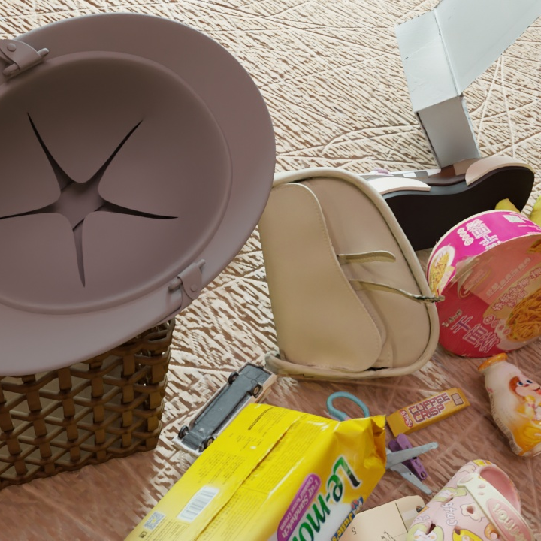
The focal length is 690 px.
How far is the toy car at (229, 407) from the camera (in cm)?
66.0
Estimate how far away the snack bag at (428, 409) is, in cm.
72.7
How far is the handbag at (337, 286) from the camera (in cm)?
68.2
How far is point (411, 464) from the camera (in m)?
0.68
